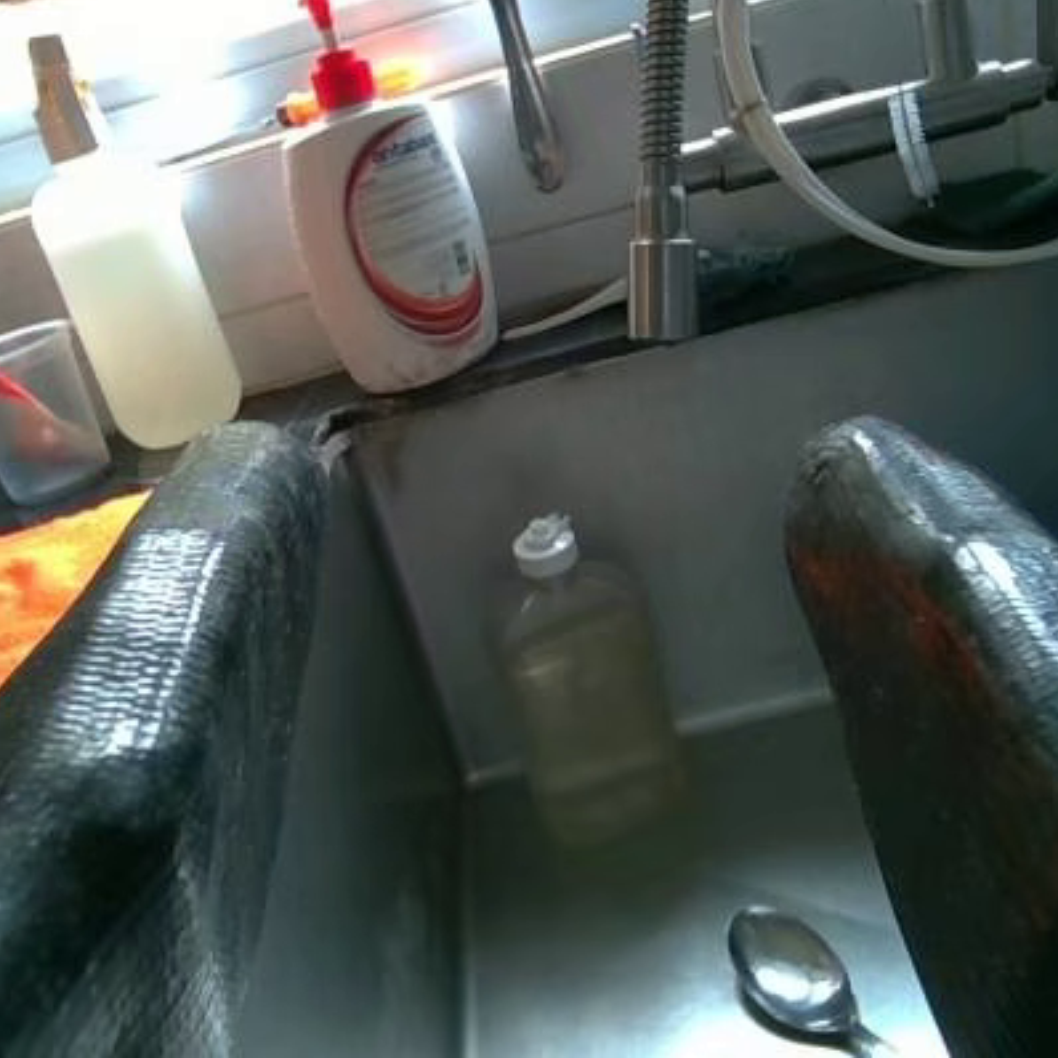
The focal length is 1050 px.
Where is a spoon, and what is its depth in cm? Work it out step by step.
Location: (796, 971)
Edge pixels: (750, 1015), (845, 966)
Span in pixels = sqrt((845 - 750)^2 + (1015 - 966)^2) = 107 px
Actual span: about 4.3 cm
Distance = focal length * actual span / span in pixels = 1050 * 4.3 / 107 = 42.2 cm
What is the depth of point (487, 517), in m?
0.536
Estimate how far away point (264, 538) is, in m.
0.078
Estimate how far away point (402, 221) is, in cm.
49.8
